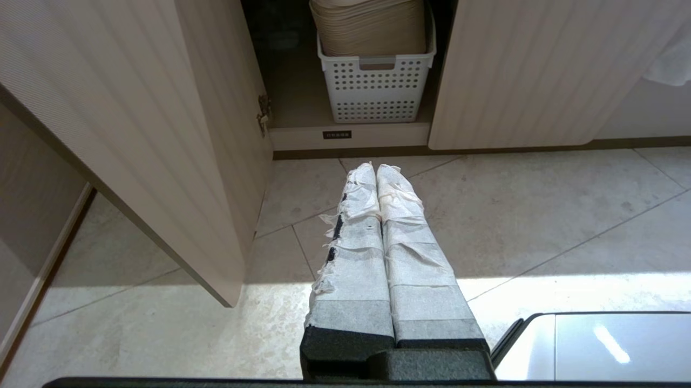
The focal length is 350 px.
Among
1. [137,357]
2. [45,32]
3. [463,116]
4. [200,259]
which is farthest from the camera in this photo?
[463,116]

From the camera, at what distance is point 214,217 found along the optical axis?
1.930ft

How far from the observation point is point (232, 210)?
2.144 ft

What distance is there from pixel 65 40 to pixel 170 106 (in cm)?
15.1

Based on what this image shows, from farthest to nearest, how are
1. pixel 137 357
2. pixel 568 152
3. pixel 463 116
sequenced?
1. pixel 568 152
2. pixel 463 116
3. pixel 137 357

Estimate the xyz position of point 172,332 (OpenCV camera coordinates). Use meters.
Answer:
(-0.352, 0.270, 0.708)

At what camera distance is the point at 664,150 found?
2.989 feet

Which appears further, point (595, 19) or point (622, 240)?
point (622, 240)

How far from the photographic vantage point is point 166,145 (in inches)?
17.55

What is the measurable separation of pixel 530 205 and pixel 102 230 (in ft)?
3.41

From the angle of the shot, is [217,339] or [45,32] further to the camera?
[217,339]

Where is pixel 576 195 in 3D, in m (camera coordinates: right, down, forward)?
(0.556, -0.009, 0.846)

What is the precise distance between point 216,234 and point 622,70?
0.84 m

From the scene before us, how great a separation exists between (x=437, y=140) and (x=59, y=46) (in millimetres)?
733

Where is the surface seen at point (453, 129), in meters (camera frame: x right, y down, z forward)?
(0.253, -0.166, 0.832)

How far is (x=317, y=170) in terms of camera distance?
0.93 m

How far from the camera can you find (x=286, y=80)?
1.02 metres

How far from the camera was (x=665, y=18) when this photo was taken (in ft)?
2.00

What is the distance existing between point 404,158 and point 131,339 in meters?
0.74

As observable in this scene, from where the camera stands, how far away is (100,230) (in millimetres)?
857

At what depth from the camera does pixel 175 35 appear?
45.9 cm

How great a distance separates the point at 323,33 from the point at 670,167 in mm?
915

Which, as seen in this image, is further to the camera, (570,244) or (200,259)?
(570,244)
